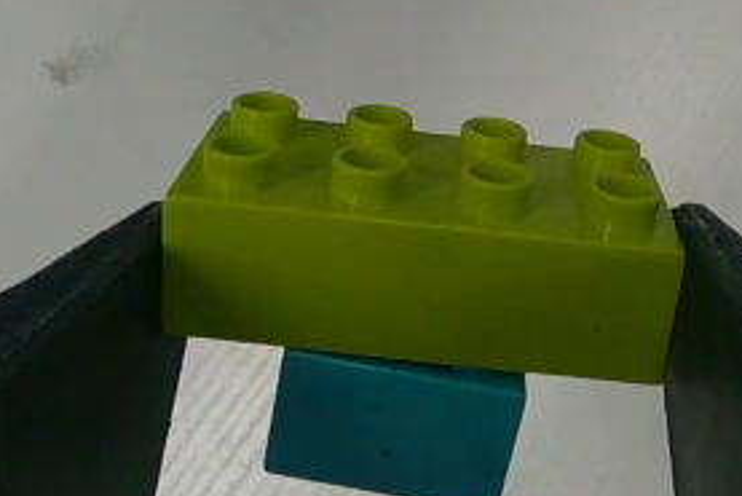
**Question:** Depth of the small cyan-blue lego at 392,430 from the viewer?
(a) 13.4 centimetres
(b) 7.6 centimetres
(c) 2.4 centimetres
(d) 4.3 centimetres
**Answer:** (a) 13.4 centimetres

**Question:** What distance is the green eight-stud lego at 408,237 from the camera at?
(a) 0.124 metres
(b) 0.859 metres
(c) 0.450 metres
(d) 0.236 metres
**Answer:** (a) 0.124 metres

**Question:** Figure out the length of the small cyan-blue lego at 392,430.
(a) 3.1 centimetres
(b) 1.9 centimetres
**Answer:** (a) 3.1 centimetres

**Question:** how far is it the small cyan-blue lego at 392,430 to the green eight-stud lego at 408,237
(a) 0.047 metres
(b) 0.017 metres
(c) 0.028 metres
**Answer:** (c) 0.028 metres

